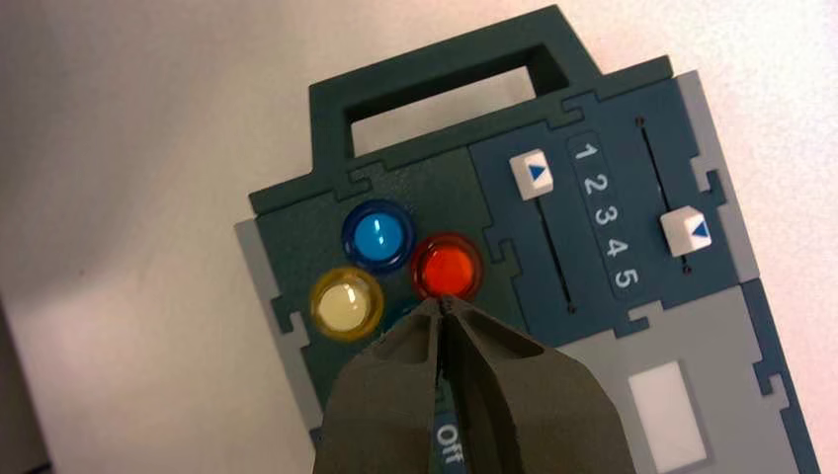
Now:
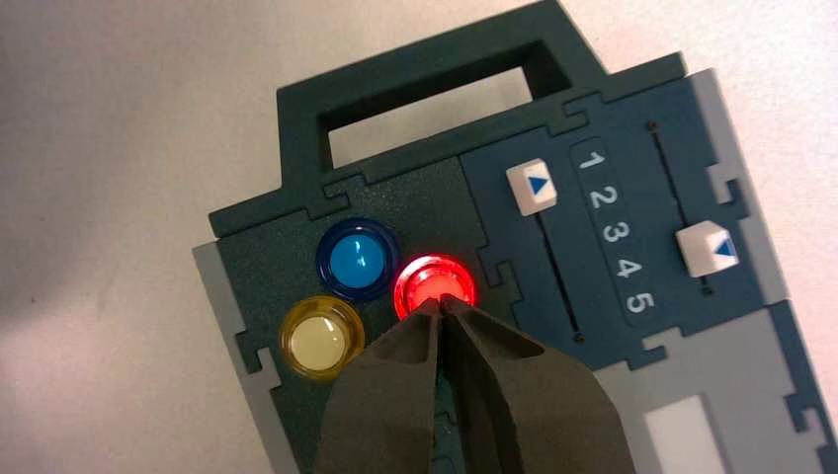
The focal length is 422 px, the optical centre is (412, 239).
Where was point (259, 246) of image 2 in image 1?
[292, 223]
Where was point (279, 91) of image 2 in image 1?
[309, 87]
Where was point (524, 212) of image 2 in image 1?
[524, 197]
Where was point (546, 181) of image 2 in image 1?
[544, 169]
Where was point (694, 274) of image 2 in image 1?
[674, 253]
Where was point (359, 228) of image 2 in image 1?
[379, 208]
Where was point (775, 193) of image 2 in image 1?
[762, 184]
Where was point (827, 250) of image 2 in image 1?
[810, 238]
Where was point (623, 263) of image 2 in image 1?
[612, 243]
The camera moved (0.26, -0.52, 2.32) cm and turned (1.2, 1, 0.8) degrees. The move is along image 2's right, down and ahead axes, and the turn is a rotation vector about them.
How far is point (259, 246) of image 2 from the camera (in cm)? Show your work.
In image 1: (292, 223)
Lens distortion: small
Without the rotation = (292, 223) rotated by (-1.2, -1, -0.8) degrees = (284, 234)
Disparity in x = 284 - 259 = 25 px
Pixels from centre = 284 - 412 = -128 px
Depth = (focal length * move right - pixels from centre * move ahead) / disparity = (422 * 0.26 - (-128) * 2.32) / 25 = (109.72 - (-296.96)) / 25 = 406.68 / 25 = 16.3 cm
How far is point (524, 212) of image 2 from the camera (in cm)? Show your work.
In image 1: (524, 197)
Lens distortion: small
Without the rotation = (524, 197) rotated by (-1.2, -1, -0.8) degrees = (515, 205)
Disparity in x = 515 - 524 = -9 px, too small to triangulate
Estimated depth ≈ 16.0 cm
